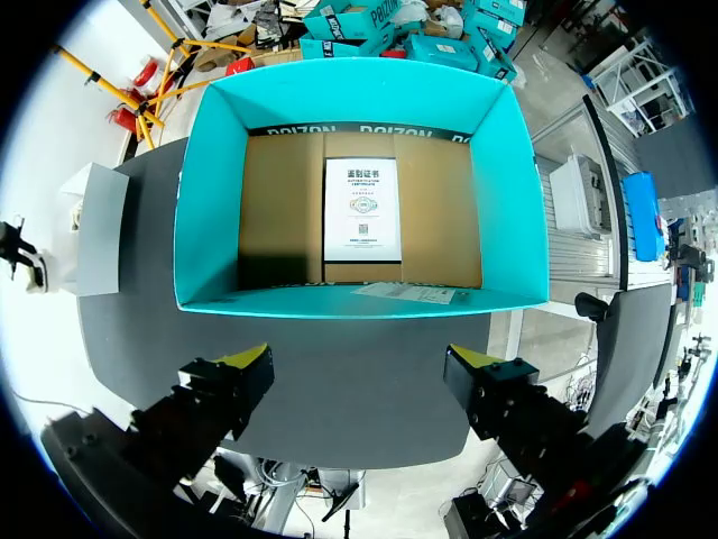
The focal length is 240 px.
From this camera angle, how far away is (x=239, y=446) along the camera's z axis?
349mm

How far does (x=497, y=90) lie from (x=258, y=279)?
1.456 feet

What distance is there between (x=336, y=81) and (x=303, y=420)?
20.75 inches

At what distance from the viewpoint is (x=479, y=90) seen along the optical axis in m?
0.217

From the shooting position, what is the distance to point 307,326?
1.145 feet

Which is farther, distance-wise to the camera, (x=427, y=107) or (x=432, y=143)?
(x=432, y=143)

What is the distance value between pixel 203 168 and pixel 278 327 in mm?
256

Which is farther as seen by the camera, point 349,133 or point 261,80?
point 349,133

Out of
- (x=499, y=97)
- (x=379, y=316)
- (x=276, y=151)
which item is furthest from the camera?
(x=276, y=151)

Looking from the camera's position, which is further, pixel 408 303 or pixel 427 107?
pixel 427 107

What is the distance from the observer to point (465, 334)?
1.157ft

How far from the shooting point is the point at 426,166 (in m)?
0.343

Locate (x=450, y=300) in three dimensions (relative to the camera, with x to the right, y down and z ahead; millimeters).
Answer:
(93, 34, 234)

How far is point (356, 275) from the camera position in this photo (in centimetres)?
34.6

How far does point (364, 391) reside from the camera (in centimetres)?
35.1

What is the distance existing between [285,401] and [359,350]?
166 millimetres

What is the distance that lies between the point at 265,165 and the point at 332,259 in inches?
7.60

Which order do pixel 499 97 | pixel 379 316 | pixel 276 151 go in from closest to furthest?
pixel 379 316
pixel 499 97
pixel 276 151

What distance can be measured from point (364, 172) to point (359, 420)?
1.360 ft

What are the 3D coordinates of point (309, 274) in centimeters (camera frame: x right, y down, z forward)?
(-7.7, 1.0, 34.4)

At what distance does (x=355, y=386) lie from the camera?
13.82 inches

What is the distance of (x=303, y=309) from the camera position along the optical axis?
20.8 cm

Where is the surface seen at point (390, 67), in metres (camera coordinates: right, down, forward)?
(0.035, -0.236, 0.204)
